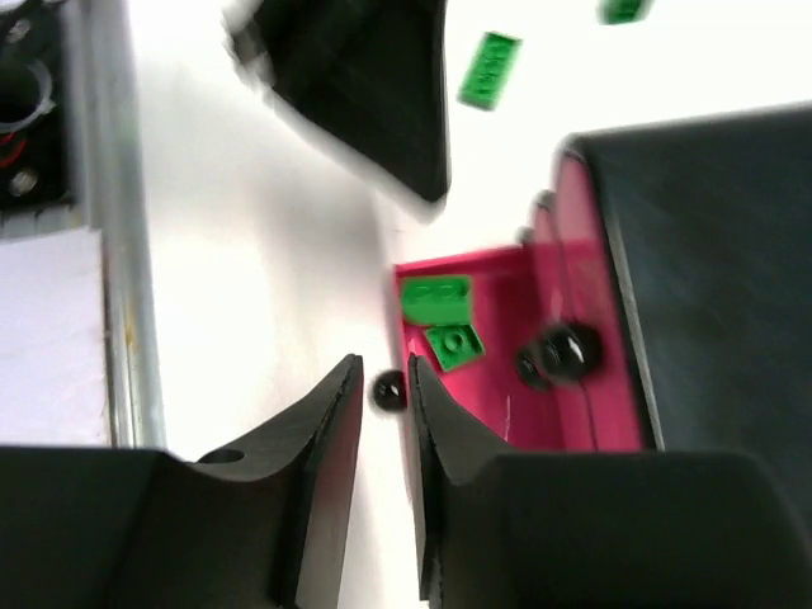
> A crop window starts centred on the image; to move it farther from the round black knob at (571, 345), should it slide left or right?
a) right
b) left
b
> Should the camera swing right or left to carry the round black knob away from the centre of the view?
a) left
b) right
a
